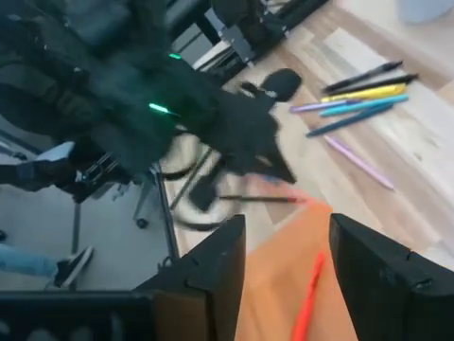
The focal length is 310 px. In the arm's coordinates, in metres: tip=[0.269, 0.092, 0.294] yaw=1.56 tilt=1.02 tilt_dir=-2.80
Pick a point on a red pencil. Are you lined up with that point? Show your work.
Red pencil: pixel (302, 322)
Going straight down, the gripper lands at: (405, 322)
Offset right in the image ≈ -0.121 m
Offset up in the image ≈ 0.007 m
Image right, in the arm's axes = (cos(yaw), sin(yaw)) = (cos(1.56), sin(1.56)) = (0.011, 1.000)
Image up, in the arm's axes = (-sin(yaw), cos(yaw)) = (-1.000, 0.011)
Move = offset right × image right + offset up × image up = -0.121 × (0.011, 1.000) + 0.007 × (-1.000, 0.011) = (-0.008, -0.121) m
New position = tip + move = (0.269, 0.092) + (-0.008, -0.121) = (0.261, -0.029) m
Distance to move = √((-0.008)² + (-0.121)²) = 0.121 m
Lined up (within 0.02 m)? 0.121 ≥ 0.02, so no
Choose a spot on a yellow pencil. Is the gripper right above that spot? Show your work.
Yellow pencil: pixel (391, 90)
Going straight down, the gripper lands at: (405, 322)
Offset right in the image ≈ 0.058 m (measured parallel to the ground, though from here the point appears left of the landing spot)
Offset up in the image ≈ 0.327 m
Image right, in the arm's axes = (cos(yaw), sin(yaw)) = (cos(1.56), sin(1.56)) = (0.011, 1.000)
Image up, in the arm's axes = (-sin(yaw), cos(yaw)) = (-1.000, 0.011)
Move = offset right × image right + offset up × image up = 0.058 × (0.011, 1.000) + 0.327 × (-1.000, 0.011) = (-0.326, 0.062) m
New position = tip + move = (0.269, 0.092) + (-0.326, 0.062) = (-0.057, 0.154) m
Distance to move = √((-0.326)² + 0.062²) = 0.332 m
Lined up (within 0.02 m)? 0.332 ≥ 0.02, so no
